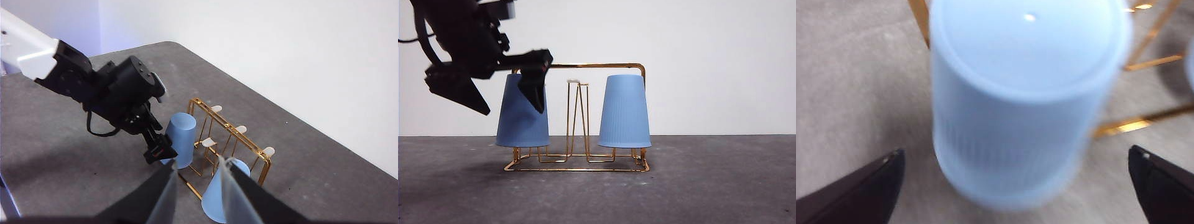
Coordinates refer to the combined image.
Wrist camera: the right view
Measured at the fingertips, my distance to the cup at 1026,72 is 5.1 centimetres.
